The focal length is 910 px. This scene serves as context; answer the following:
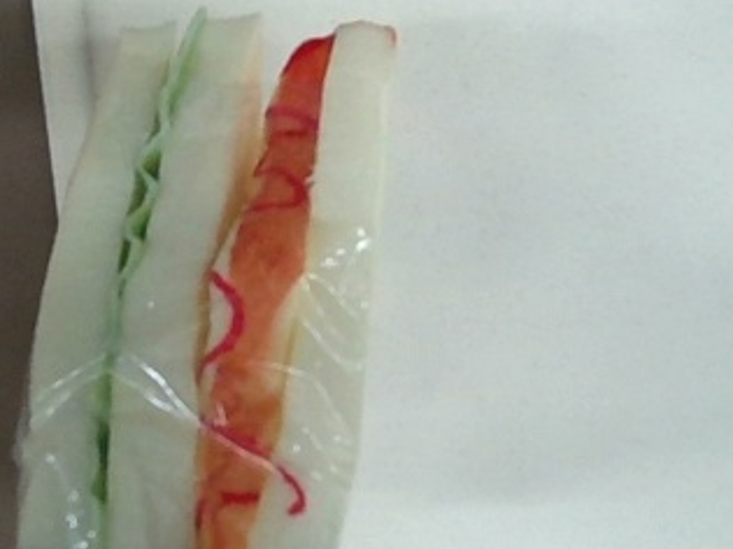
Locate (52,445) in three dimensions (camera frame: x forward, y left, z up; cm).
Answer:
(11.8, 4.2, -2.3)

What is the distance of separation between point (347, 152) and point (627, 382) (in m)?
0.176

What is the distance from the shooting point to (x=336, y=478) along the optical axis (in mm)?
121

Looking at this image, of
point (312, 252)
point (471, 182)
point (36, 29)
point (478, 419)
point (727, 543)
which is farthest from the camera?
point (727, 543)

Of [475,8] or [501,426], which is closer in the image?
[475,8]

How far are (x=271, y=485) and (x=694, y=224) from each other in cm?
19.1

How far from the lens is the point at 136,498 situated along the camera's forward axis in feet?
0.369

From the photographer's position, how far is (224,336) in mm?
123

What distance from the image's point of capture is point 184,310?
125 mm

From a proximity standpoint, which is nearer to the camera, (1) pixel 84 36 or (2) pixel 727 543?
(1) pixel 84 36

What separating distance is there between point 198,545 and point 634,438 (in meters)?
0.216

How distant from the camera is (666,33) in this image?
0.245 meters

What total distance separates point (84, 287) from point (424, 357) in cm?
16.4

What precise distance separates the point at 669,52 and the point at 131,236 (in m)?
0.172

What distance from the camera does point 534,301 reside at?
275 millimetres

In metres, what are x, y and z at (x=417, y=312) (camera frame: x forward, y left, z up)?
(0.274, -0.015, -0.011)

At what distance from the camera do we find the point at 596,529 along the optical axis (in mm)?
311

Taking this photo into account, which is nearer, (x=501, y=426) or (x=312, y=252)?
(x=312, y=252)

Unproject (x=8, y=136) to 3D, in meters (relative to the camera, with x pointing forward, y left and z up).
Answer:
(0.247, 0.101, 0.039)

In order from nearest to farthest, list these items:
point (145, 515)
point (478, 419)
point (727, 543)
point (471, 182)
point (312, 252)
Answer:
point (145, 515) < point (312, 252) < point (471, 182) < point (478, 419) < point (727, 543)

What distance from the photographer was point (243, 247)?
13.0cm

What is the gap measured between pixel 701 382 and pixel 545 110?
10.3 centimetres

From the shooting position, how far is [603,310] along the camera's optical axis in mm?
278
